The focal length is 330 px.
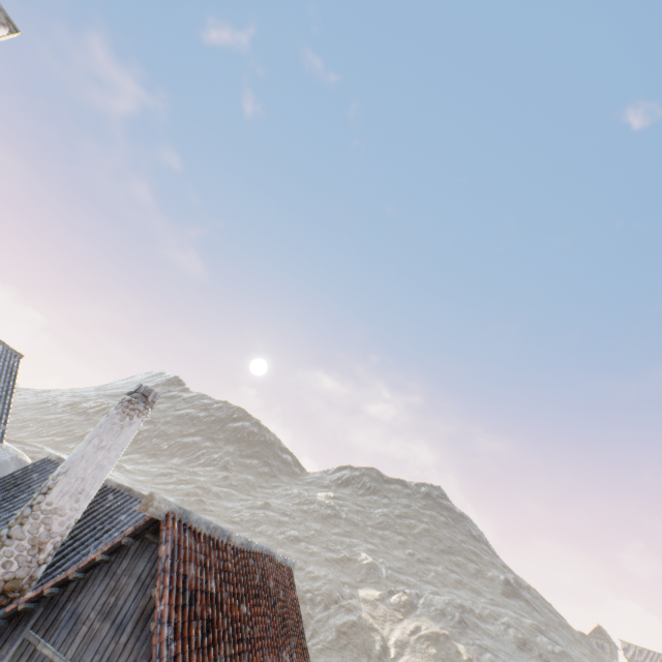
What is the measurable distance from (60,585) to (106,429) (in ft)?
9.27

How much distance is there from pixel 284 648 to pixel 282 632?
0.31 meters

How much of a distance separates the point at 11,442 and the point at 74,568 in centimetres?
6247

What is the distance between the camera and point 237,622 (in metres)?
6.85

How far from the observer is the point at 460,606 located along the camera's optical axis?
49.1m

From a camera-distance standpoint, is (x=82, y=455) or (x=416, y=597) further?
(x=416, y=597)

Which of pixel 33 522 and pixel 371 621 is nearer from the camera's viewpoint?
pixel 33 522

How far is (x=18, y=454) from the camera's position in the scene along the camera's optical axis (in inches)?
1193

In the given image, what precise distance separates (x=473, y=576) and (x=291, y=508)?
136ft

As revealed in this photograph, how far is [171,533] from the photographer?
588 cm

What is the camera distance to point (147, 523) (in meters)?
5.95

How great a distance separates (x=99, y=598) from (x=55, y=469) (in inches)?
280

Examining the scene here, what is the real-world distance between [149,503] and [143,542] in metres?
1.01

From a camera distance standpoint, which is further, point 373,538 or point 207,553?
point 373,538

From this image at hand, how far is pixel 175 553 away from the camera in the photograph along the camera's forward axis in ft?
18.7

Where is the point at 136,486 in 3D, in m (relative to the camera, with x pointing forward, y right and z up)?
(59.44, -35.01, -27.95)

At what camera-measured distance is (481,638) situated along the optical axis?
43.6 meters

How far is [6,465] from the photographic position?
94.6ft

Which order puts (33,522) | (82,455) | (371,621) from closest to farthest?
1. (33,522)
2. (82,455)
3. (371,621)

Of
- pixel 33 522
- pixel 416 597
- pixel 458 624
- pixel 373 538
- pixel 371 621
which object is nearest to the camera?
pixel 33 522

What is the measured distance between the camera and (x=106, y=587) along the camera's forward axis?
561 centimetres

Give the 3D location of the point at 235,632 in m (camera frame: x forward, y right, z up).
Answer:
(6.61, -1.91, -6.02)

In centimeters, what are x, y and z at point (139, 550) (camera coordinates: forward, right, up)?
(589, -341, -391)
